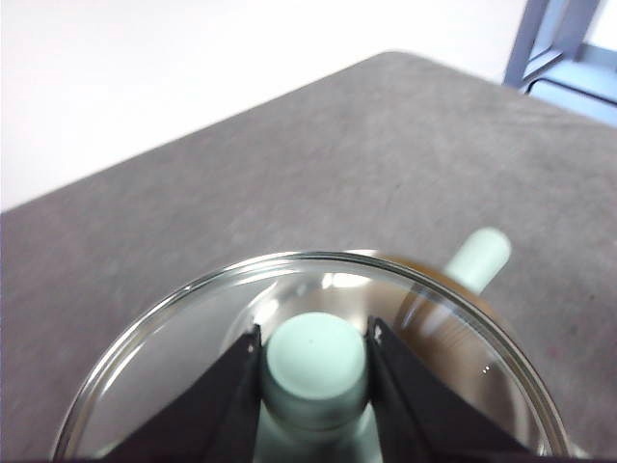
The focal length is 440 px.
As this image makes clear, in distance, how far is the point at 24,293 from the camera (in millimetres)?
423

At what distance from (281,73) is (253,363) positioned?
26.88 inches

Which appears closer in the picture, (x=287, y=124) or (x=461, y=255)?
(x=461, y=255)

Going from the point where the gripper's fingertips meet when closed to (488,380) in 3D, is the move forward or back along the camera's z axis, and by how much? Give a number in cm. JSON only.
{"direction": "forward", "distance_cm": 3.3}

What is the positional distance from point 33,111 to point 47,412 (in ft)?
1.050

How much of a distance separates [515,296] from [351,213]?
0.647 feet

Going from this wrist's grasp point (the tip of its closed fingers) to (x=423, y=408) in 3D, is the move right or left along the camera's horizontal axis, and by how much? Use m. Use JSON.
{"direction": "right", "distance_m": 0.018}

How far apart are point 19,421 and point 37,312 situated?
0.107 meters

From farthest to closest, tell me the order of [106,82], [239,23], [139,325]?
[239,23] → [106,82] → [139,325]

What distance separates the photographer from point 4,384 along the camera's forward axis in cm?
35.5

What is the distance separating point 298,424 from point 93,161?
0.546 meters

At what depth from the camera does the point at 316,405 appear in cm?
10.4

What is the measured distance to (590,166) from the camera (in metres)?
0.601

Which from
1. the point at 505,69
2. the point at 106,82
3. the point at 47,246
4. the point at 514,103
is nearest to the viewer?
the point at 47,246

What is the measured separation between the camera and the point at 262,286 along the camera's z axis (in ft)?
0.612

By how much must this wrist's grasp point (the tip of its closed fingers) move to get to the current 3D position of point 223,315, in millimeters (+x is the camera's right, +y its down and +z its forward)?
(-39, 5, 56)

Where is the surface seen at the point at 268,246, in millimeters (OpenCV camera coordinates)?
(-52, 16, 478)

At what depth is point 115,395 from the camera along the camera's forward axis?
0.152m

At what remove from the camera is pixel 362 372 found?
10.9 cm

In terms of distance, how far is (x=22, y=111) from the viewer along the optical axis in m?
0.469

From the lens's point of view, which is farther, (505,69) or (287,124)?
(505,69)

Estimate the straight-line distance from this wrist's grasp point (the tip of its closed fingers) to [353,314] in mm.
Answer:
58

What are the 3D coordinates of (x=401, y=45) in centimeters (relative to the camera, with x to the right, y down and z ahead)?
(17.8, -38.6, 91.2)

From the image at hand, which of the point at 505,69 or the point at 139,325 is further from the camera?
the point at 505,69

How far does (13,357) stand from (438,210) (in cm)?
45.3

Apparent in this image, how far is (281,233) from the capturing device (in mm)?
494

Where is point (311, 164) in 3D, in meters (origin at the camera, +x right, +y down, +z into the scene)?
(-0.005, -0.092, 0.594)
